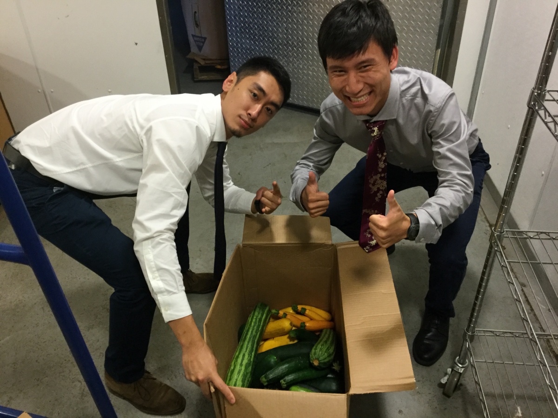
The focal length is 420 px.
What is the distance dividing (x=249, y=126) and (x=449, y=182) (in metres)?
0.63

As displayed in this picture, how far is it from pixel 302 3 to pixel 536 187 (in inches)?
80.7

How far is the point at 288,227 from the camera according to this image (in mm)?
1373

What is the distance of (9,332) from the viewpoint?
1716 millimetres

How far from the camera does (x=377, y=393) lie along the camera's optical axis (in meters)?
1.45

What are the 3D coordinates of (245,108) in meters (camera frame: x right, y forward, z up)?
(-0.10, 1.28, 0.31)

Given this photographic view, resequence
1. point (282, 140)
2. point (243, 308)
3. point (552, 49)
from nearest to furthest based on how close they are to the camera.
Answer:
point (552, 49) → point (243, 308) → point (282, 140)

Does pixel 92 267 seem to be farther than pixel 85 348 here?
Yes

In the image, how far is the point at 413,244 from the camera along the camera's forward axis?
2.09 metres

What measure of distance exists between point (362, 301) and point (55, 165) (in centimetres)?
98

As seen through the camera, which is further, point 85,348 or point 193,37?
point 193,37

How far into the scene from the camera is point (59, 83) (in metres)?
2.57

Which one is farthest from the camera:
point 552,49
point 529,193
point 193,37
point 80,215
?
point 193,37

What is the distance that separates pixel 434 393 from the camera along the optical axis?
1.46m

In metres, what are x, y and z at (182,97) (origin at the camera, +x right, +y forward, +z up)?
(-0.29, 1.25, 0.33)

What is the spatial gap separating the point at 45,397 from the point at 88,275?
1.99 feet

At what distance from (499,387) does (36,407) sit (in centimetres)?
162

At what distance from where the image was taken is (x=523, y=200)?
1.97 meters

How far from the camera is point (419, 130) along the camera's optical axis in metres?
1.36

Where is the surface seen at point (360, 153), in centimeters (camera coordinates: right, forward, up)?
(56, 285, 38)

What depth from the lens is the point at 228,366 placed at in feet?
4.31

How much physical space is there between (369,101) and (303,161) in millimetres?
432

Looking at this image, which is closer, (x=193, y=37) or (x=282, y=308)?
(x=282, y=308)
